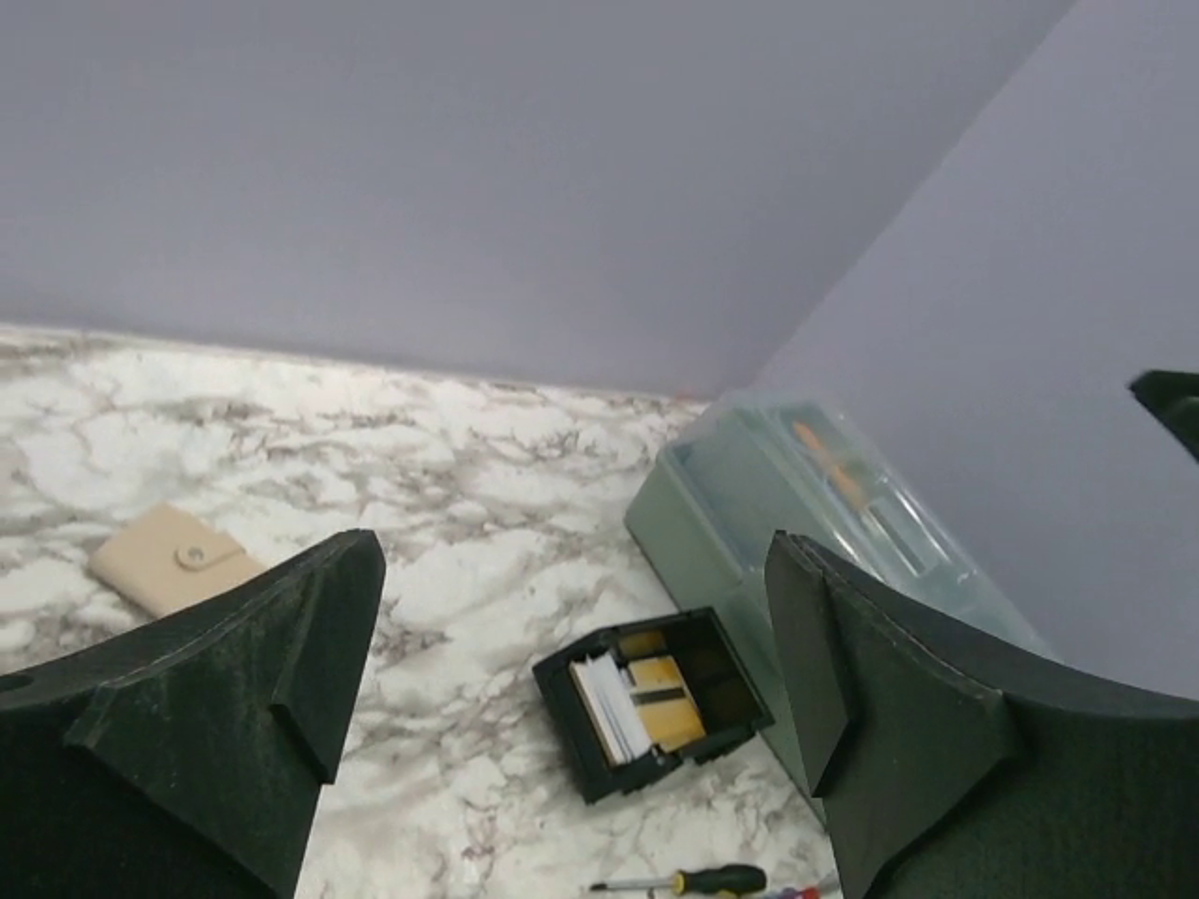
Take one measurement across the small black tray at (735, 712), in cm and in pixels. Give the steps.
True span ≈ 12.1 cm
Edges: (623, 625), (680, 764)
Span in pixels = √((680 - 623)² + (764 - 625)²) = 150 px
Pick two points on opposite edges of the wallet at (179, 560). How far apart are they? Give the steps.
True span ≈ 7.8 cm
Edges: (146, 609), (204, 525)
Span in pixels = √((204 - 146)² + (609 - 525)²) = 102 px
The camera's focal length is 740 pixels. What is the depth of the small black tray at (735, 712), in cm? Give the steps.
Depth = focal length · true span / span in pixels = 740 · 12.1 / 150 = 59.7 cm
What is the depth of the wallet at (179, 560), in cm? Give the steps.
Depth = focal length · true span / span in pixels = 740 · 7.8 / 102 = 56.6 cm
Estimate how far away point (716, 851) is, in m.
0.623
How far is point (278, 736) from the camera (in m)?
0.105
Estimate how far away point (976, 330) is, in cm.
87.4
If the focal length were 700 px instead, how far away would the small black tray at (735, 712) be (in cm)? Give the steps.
Depth = focal length · true span / span in pixels = 700 · 12.1 / 150 = 56.5 cm
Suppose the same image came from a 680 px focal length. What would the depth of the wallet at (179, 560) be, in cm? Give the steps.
Depth = focal length · true span / span in pixels = 680 · 7.8 / 102 = 52.0 cm
